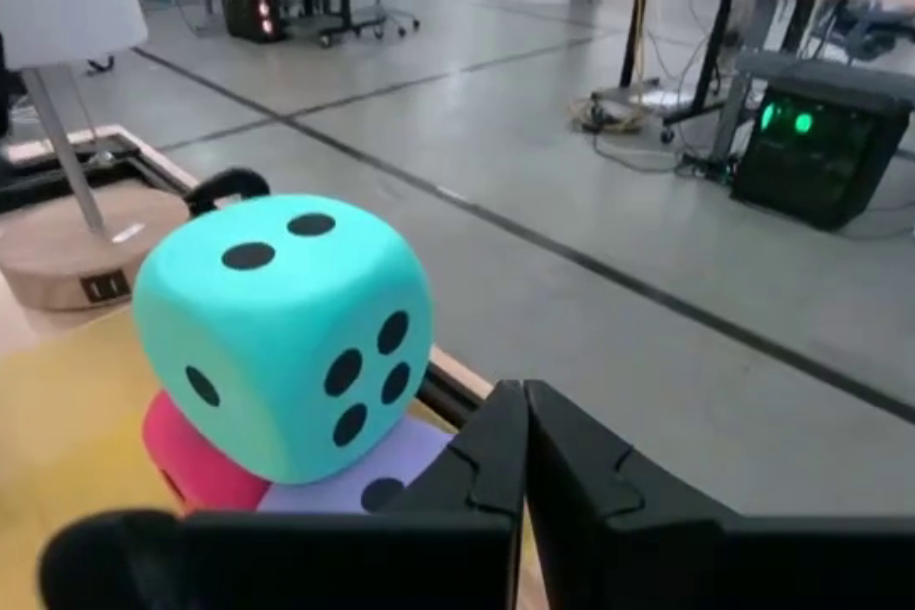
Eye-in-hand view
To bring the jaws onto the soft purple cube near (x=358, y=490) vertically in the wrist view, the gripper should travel 8.0 centimeters down.
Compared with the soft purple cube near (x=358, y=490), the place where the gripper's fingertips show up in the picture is higher.
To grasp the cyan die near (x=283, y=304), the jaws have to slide left.
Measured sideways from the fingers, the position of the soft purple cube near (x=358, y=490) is 5.3 centimeters to the left.
